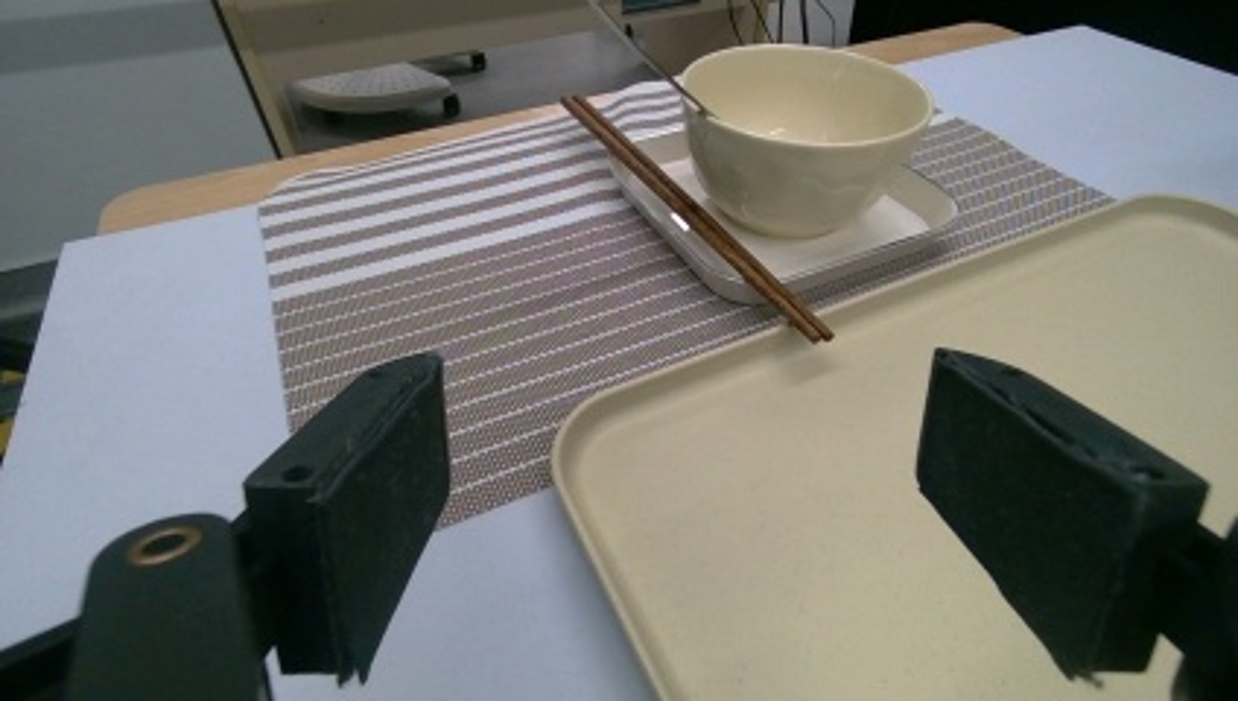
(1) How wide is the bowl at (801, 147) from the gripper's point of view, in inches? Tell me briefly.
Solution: My estimate is 4.0 inches.
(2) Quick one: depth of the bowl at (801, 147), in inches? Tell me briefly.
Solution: Approximately 10.5 inches.
